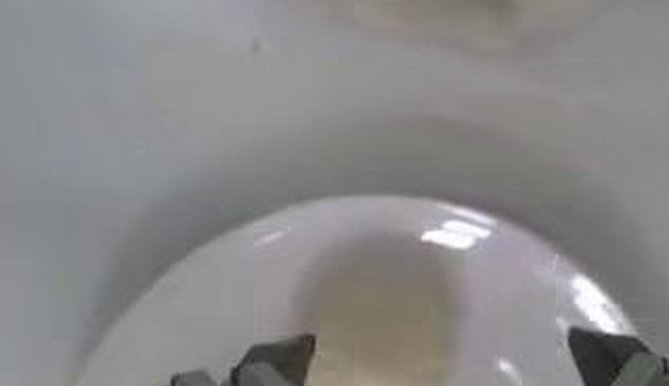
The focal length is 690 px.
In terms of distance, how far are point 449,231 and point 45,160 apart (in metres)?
0.21

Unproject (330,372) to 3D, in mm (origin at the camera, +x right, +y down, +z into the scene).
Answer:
(-1, 91, 354)

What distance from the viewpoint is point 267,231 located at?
0.35 m

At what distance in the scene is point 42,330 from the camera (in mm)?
368

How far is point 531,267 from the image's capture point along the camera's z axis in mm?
354

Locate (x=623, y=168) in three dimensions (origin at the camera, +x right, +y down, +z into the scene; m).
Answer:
(0.162, -0.014, 0.369)

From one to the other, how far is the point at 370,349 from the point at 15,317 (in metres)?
0.18

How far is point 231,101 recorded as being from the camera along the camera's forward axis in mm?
379

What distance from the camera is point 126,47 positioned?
383 mm

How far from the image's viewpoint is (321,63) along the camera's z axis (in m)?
0.38

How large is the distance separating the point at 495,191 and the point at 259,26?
0.16 metres

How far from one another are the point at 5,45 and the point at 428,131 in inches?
8.91

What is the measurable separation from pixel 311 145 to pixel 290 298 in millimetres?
82

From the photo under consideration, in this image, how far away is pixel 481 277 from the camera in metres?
0.35

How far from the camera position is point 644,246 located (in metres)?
0.36

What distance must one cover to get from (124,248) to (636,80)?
293 mm

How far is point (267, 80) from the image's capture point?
1.244 feet

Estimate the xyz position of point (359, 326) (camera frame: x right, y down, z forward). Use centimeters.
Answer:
(1.4, 6.8, 35.5)
